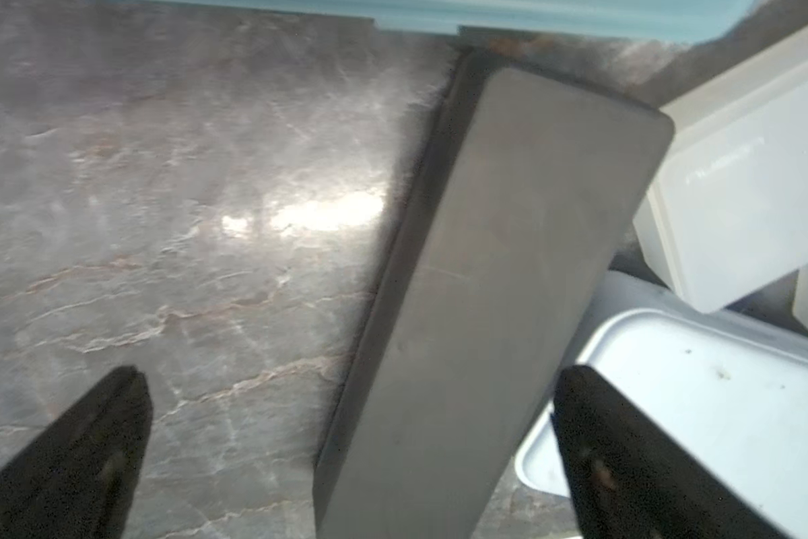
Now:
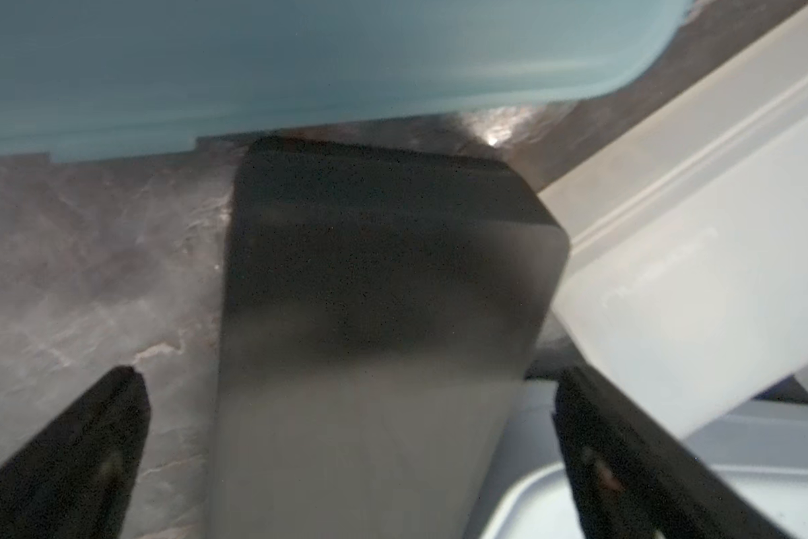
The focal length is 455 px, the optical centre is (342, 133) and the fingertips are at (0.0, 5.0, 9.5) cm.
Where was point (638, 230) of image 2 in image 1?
[717, 130]
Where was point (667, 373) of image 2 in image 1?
[718, 248]
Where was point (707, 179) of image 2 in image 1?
[762, 104]
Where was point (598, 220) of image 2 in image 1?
[693, 120]
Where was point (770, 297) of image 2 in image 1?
[791, 201]
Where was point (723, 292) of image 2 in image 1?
[762, 190]
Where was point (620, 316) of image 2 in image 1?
[697, 192]
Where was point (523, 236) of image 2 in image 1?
[648, 118]
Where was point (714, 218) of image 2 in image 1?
[766, 130]
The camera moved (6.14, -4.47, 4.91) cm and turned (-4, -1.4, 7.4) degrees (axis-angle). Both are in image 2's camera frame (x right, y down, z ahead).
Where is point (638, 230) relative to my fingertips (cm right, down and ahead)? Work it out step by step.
Match in image 1: (717, 130)
Lens distortion: small
With the camera's turn undone = (717, 130) rotated by (4, 1.4, -7.4) degrees = (733, 47)
Parallax in y = 47 − 230 = -183 px
Pixels from centre = 47 − 133 = -86 px
Depth = (focal length × move down − pixels from centre × move ahead) / parallax = (455 × (-4.47) − (-86) × 4.91) / (-183) = (-2033.85 − (-422.26)) / (-183) = -1611.59 / (-183) = 8.8 cm
Right of the camera = (x − centre x) × depth / focal length = (638 − 342) × 8.8 / 455 = 5.7 cm
Down from the camera = (y − centre y) × depth / focal length = (230 − 133) × 8.8 / 455 = 1.9 cm
From the fingertips = (right, down, depth) − fingertips = (5.7, 1.9, 8.8) − (0.0, 5.0, 9.5) = (5.7, -3.1, -0.7) cm
Would closing now pinch that exact spot? no
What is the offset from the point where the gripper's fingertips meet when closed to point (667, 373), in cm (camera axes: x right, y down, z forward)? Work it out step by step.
Match in image 1: (718, 248)
Lens distortion: small
With the camera's turn undone = (718, 248) rotated by (4, 1.4, -7.4) degrees = (742, 167)
Parallax in y = 167 − 373 = -206 px
Pixels from centre = 167 − 133 = 34 px
Depth = (focal length × move down − pixels from centre × move ahead) / parallax = (455 × (-4.47) − 34 × 4.91) / (-206) = (-2033.85 − 166.94) / (-206) = -2200.79 / (-206) = 10.7 cm
Right of the camera ≈ 7.7 cm
Down from the camera ≈ 5.3 cm
From the fingertips = (right, down, depth) − fingertips = (7.7, 5.3, 10.7) − (0.0, 5.0, 9.5) = (7.7, 0.3, 1.2) cm
Would closing now pinch that exact spot? no
